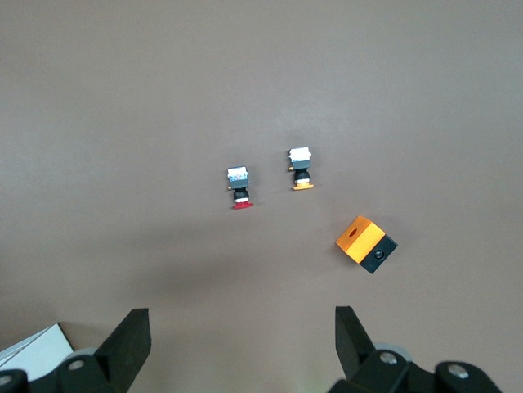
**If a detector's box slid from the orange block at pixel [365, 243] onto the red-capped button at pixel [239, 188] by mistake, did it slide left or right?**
left

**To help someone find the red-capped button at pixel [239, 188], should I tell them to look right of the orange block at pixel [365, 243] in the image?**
no

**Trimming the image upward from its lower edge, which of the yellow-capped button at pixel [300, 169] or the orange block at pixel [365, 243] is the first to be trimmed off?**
the orange block

